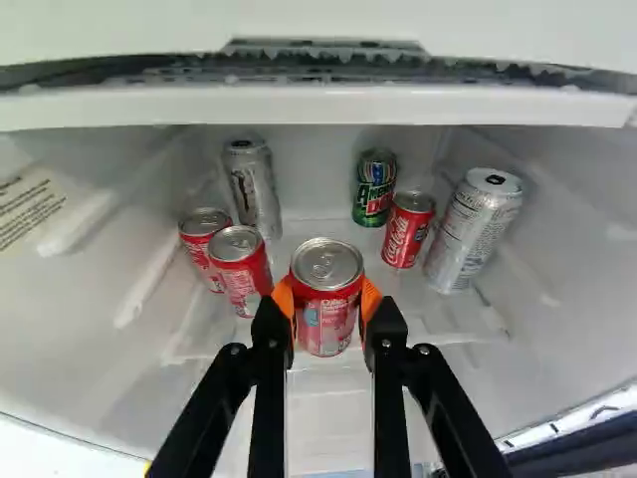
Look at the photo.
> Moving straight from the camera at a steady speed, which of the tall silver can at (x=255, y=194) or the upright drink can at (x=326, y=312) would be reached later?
the tall silver can
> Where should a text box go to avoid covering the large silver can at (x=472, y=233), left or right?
left
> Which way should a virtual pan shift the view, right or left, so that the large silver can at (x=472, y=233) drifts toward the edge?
left
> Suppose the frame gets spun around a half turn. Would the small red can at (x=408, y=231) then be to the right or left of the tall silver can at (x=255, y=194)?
left
